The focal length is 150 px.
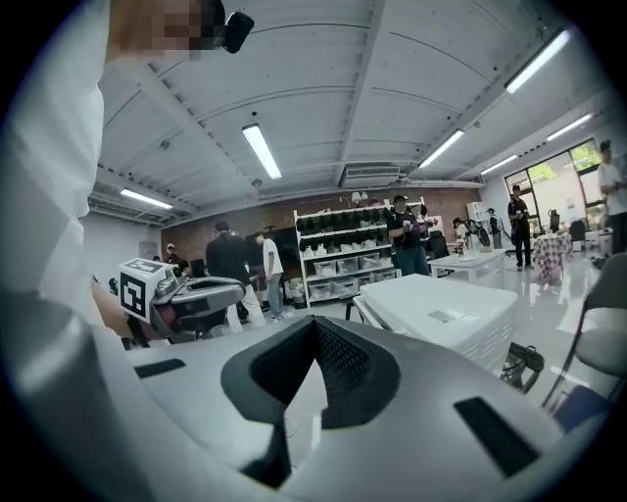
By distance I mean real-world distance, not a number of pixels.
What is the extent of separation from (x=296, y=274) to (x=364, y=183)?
9.236 ft

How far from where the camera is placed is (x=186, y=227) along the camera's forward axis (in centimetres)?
381.4

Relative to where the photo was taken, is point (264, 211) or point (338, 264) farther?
point (264, 211)

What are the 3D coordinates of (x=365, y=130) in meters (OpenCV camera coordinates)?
(0.842, -1.975, 2.074)

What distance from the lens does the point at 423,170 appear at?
3.365 metres

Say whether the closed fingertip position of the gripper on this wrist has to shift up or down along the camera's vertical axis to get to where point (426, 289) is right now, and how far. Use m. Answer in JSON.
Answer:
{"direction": "down", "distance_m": 0.076}

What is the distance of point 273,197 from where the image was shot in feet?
12.365

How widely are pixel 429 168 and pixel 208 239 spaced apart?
260.68 inches

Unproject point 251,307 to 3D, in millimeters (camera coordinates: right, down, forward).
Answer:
(-920, 854, 1916)

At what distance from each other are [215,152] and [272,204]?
2079 mm

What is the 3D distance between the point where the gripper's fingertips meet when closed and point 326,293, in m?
3.048

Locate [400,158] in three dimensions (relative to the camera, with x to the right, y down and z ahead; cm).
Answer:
(196.0, -207.5, 289.6)

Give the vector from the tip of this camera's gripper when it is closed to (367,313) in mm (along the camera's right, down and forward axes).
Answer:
(152, 134, 279)

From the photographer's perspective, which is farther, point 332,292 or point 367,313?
point 332,292

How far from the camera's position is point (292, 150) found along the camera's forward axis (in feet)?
7.962

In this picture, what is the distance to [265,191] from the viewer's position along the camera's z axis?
3.784 meters

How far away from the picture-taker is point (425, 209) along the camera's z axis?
9.913 feet

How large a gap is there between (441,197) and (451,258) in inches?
150.34

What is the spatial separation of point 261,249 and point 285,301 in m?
1.396

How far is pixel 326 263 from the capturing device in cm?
288.6

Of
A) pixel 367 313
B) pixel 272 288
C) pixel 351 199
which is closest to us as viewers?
pixel 367 313

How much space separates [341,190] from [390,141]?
1.682m

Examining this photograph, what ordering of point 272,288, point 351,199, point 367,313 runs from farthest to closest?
point 351,199
point 272,288
point 367,313

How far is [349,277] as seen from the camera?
299.1cm

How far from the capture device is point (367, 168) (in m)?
2.949

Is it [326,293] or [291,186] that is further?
[291,186]

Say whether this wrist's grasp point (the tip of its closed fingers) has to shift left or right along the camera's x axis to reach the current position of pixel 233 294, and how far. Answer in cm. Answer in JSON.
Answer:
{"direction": "left", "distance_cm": 11.4}
